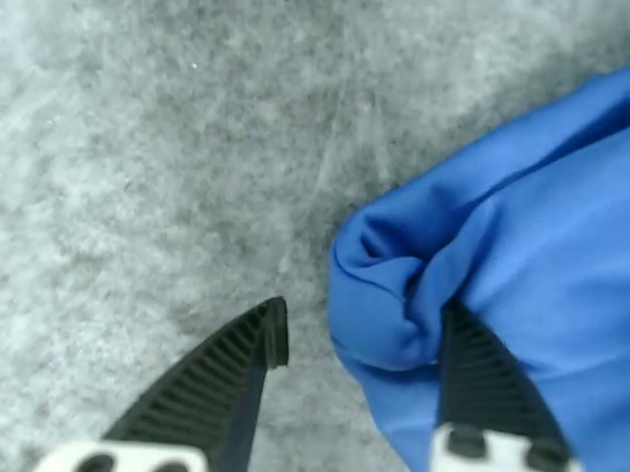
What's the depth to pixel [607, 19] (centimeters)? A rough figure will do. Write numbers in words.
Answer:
Ten centimetres
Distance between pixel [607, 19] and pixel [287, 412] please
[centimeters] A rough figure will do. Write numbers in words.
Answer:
Thirteen centimetres
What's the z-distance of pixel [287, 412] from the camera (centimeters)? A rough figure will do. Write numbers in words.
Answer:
Fourteen centimetres
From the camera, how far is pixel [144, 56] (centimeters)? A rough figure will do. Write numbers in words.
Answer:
Ten centimetres
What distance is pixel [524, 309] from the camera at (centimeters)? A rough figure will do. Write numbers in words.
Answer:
Eleven centimetres
